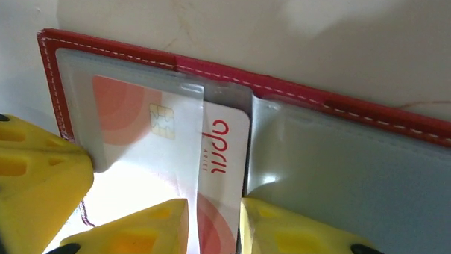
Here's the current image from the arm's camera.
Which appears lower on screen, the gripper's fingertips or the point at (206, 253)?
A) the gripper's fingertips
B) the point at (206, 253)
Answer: B
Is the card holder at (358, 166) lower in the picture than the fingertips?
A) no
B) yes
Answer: A
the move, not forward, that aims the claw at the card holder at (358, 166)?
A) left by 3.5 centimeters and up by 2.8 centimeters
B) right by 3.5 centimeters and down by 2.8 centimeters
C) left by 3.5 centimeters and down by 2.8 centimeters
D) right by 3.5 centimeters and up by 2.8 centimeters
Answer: D
